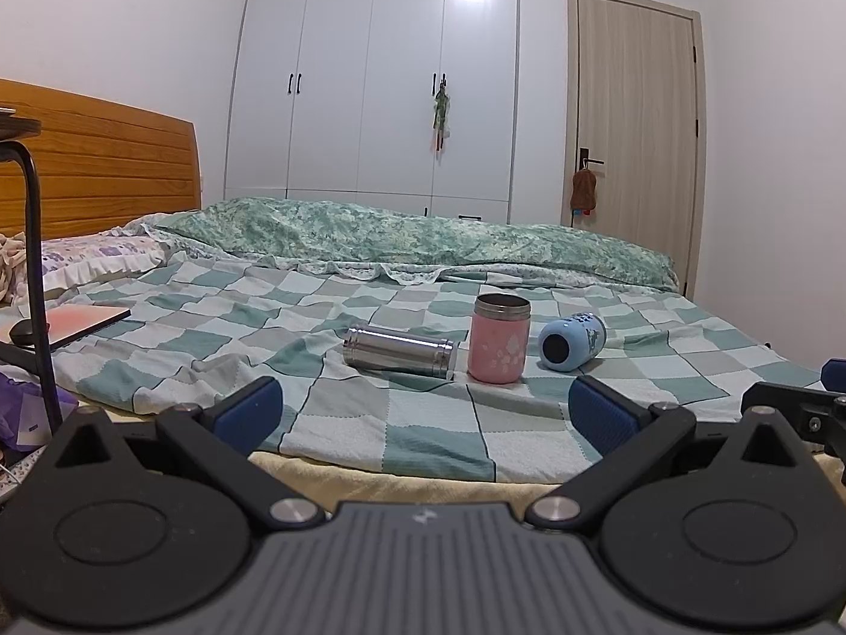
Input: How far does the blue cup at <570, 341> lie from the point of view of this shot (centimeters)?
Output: 63.0 centimeters
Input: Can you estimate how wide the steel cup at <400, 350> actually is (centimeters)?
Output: 5.4 centimeters
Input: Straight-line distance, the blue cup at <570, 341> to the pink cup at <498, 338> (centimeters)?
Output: 12.9 centimeters
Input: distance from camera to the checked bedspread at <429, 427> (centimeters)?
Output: 44.5 centimeters
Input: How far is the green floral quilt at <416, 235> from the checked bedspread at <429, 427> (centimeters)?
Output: 98.3 centimeters
